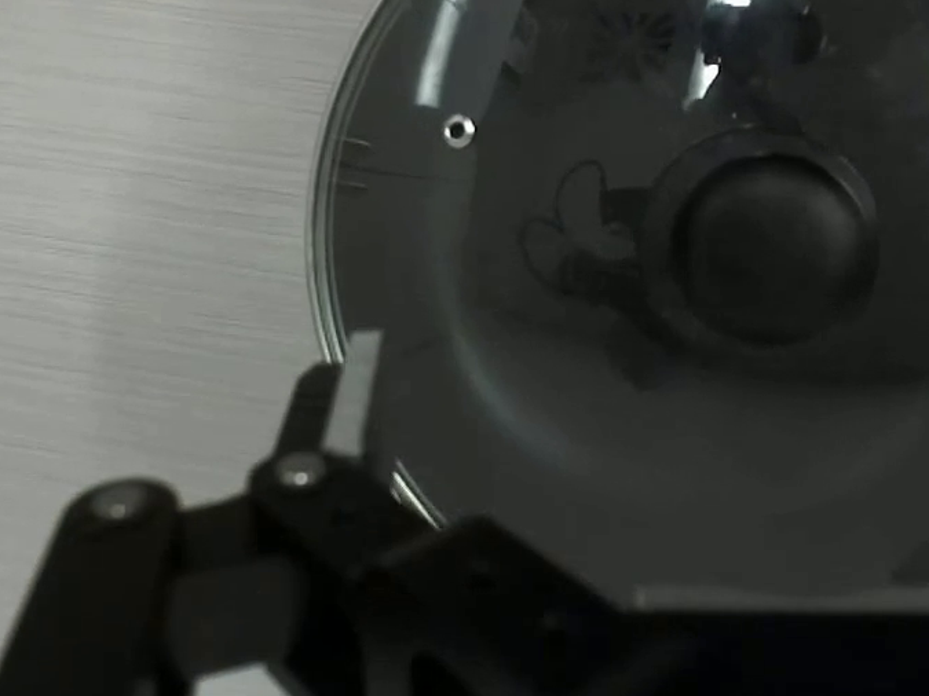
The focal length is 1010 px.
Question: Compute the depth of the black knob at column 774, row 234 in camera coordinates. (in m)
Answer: 0.234

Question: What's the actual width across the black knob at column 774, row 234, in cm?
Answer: 4.5

